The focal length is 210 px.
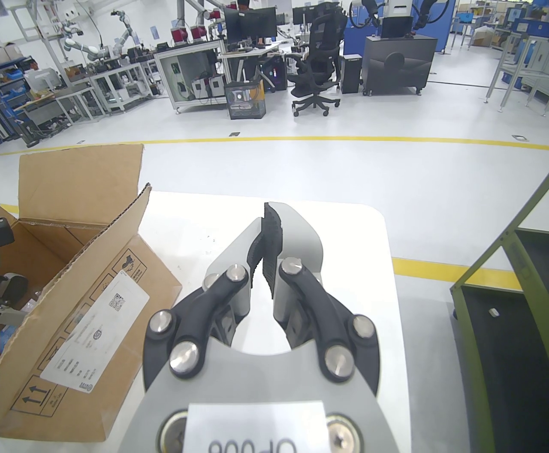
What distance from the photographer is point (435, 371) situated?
653 mm

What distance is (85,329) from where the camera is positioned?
19.6cm

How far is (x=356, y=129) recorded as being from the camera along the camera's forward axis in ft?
7.22

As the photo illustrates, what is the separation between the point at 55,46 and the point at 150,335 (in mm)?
6380

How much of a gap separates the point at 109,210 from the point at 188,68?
3.82m

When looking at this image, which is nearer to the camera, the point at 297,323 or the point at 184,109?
the point at 297,323

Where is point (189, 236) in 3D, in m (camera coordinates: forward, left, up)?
(0.483, 0.182, -0.046)

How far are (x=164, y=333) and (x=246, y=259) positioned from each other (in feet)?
0.14

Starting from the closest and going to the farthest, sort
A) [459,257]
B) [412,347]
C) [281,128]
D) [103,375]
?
[103,375]
[412,347]
[459,257]
[281,128]

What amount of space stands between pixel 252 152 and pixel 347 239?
192.2cm

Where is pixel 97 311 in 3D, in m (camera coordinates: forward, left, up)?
(0.209, 0.181, -0.102)

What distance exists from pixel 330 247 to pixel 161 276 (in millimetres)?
301

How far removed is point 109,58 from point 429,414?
615.6 cm

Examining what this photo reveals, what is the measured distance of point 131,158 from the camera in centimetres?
32.3

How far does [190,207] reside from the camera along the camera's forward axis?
0.56 meters

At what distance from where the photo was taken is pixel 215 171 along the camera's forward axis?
1.97m

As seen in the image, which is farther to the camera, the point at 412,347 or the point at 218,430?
the point at 412,347

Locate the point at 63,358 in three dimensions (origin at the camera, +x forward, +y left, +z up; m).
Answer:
(0.173, 0.189, -0.134)

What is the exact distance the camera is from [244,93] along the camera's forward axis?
268.5cm

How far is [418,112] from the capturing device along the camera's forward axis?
2370 mm

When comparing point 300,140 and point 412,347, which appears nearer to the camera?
point 412,347

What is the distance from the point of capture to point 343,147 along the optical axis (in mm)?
1978

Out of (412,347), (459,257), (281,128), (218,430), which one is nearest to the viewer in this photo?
(218,430)
